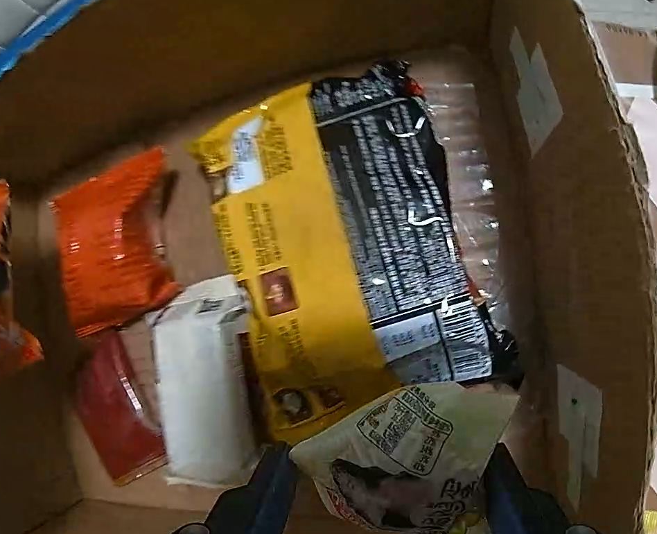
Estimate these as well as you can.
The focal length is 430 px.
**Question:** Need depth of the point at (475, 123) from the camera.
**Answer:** 0.189 m

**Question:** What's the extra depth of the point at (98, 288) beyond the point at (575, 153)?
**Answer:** 0.090 m

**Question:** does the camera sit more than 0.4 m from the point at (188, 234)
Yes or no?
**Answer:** No

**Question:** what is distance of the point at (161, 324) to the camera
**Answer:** 0.202 m

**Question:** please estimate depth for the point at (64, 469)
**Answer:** 0.247 m

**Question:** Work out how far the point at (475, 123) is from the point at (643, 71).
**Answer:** 0.108 m

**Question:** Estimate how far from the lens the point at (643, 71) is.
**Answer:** 0.169 m

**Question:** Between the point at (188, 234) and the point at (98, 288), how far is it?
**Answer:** 0.059 m

